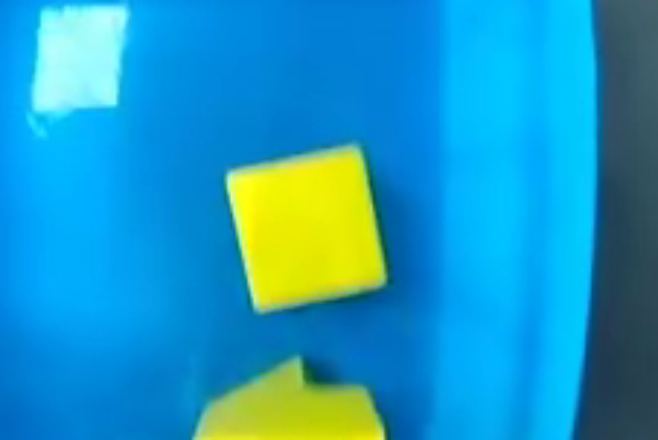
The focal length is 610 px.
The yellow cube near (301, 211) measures 3.3cm across.
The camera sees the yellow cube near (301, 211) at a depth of 14.6cm.
